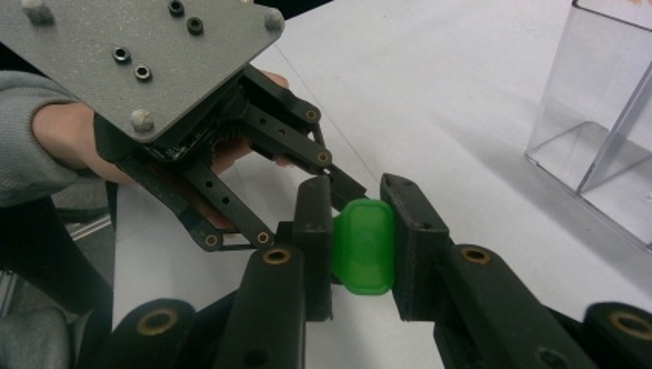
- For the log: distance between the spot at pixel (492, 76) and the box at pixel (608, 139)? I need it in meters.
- 0.136 meters or so.
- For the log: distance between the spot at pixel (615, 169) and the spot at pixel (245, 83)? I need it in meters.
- 0.204 meters or so.
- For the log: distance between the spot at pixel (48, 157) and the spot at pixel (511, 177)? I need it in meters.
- 0.287 meters or so.
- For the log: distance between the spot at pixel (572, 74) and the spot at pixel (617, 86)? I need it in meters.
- 0.021 meters or so.
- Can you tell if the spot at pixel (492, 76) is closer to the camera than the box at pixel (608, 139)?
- no
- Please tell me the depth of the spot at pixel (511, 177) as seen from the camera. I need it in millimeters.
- Around 216 millimeters.
